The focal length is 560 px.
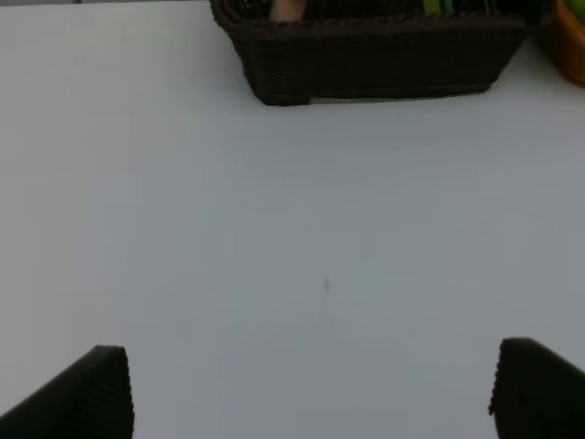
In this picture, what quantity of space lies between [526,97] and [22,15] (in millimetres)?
564

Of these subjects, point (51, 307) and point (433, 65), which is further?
point (433, 65)

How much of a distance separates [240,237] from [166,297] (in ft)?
0.255

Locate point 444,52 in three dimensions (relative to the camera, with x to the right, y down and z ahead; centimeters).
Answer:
(13.4, -14.8, 50.0)

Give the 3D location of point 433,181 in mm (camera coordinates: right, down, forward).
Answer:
(127, -34, 508)

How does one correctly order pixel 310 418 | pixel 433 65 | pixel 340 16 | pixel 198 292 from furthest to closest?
pixel 340 16, pixel 433 65, pixel 198 292, pixel 310 418

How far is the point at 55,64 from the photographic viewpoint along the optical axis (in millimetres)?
593

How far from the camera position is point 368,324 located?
0.414 m

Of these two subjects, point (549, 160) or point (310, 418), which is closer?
point (310, 418)

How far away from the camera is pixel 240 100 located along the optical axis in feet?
1.866

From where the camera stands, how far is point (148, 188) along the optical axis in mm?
491

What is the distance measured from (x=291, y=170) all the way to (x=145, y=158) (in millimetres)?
134

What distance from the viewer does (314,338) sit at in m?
0.406

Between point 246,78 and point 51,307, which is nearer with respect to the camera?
point 51,307

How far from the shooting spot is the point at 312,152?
0.526 metres

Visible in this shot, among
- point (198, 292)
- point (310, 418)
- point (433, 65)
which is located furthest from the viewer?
point (433, 65)

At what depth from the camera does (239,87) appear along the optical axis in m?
0.581

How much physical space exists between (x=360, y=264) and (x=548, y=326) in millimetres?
144

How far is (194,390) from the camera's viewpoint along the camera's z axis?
37.9 cm

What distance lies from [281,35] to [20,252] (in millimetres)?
271

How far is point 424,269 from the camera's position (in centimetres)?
44.8

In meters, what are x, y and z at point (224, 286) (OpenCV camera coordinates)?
(-0.052, 0.052, 0.430)

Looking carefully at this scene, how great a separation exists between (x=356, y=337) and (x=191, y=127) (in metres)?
0.262
